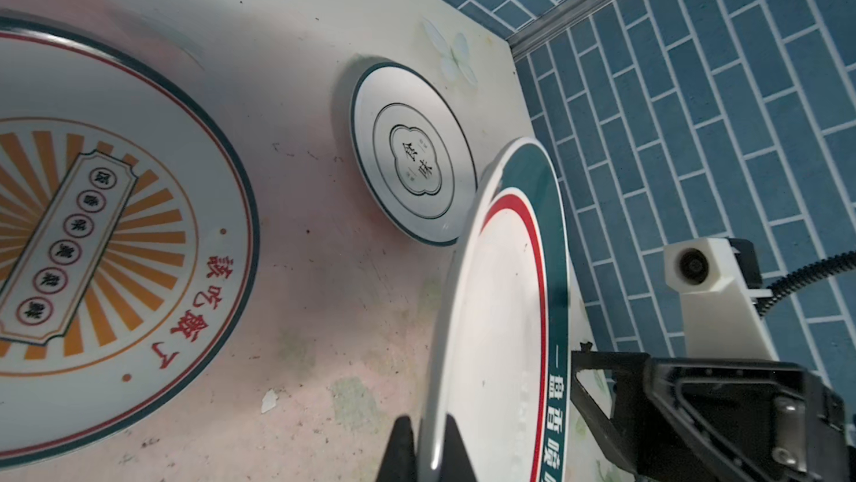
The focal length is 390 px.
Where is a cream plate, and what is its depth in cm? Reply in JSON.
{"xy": [72, 231], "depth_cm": 18.6}
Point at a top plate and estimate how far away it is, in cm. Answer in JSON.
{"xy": [408, 135], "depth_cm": 40.2}
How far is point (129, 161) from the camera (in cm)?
21.2
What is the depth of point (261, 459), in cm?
22.3
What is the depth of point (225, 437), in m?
0.213
